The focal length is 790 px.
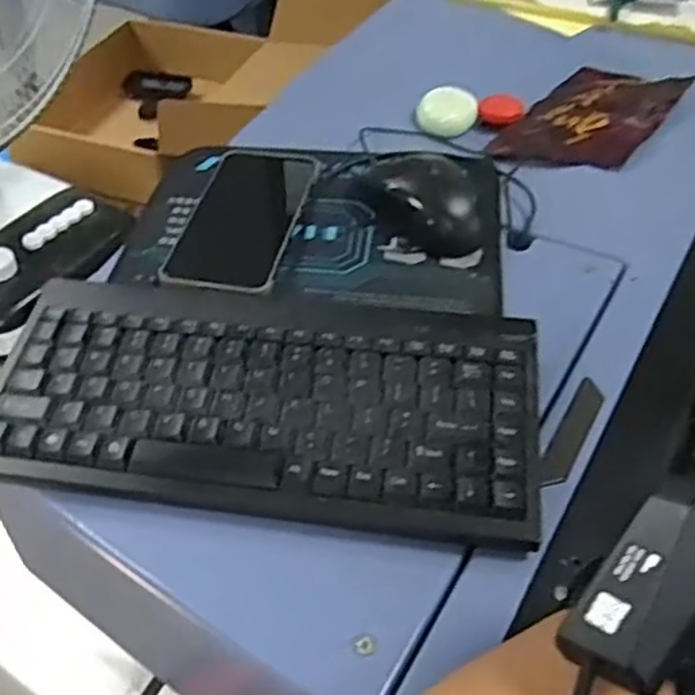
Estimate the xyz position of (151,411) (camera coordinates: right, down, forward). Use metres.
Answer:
(-0.105, 0.034, 0.412)

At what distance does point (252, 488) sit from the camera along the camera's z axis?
38.1 cm

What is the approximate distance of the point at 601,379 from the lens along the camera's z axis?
46.6 centimetres

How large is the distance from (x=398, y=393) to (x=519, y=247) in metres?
0.193

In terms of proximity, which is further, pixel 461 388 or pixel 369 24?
pixel 369 24

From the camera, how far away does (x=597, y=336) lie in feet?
1.624

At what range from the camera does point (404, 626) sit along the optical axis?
1.137 ft

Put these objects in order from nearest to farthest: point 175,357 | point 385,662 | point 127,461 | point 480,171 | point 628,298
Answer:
point 385,662
point 127,461
point 175,357
point 628,298
point 480,171

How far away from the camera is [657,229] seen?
561 mm

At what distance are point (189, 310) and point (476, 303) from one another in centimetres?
18.1

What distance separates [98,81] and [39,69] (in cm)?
46.4

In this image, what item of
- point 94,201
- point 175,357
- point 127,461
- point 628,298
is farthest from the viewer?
point 94,201

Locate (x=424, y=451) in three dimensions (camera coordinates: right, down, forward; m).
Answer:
(0.038, 0.053, 0.394)

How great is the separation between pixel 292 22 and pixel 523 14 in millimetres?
570

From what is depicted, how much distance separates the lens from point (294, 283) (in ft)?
1.708

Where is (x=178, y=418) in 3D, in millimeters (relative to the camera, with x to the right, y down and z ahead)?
(-90, 38, 408)

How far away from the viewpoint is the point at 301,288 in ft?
1.691

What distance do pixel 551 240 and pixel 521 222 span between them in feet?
0.081

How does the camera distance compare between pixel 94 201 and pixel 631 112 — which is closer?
pixel 631 112

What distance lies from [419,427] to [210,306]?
0.155m

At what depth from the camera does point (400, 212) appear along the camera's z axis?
56.7cm

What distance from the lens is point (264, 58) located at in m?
1.229
